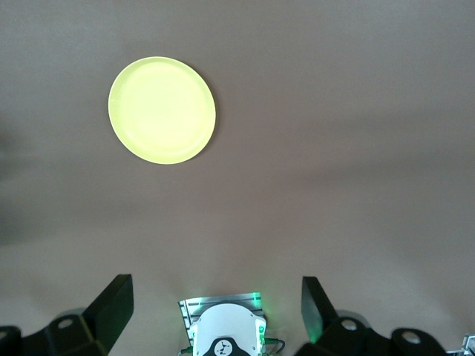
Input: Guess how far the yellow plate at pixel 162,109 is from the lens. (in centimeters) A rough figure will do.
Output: 50 cm.
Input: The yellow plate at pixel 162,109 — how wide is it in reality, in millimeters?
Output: 184 mm.
